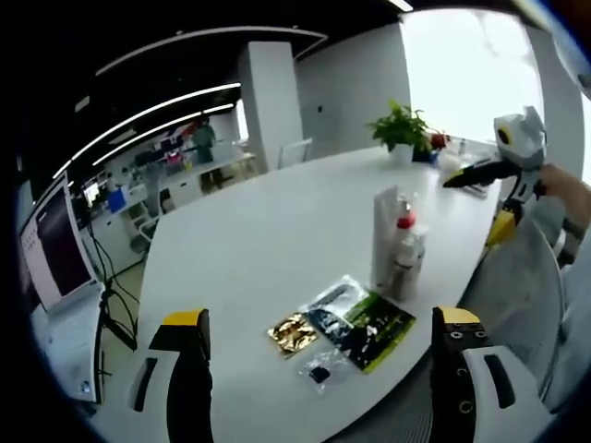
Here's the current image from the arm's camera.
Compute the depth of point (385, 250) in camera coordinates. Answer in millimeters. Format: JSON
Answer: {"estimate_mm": 257}
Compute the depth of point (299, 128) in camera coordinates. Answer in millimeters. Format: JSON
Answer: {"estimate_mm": 2662}
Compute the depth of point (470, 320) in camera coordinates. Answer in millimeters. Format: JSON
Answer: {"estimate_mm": 71}
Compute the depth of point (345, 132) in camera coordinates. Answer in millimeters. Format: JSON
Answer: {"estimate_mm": 2701}
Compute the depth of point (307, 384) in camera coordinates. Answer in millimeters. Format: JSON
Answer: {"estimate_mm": 195}
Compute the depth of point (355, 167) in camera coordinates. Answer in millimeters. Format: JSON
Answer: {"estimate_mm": 1033}
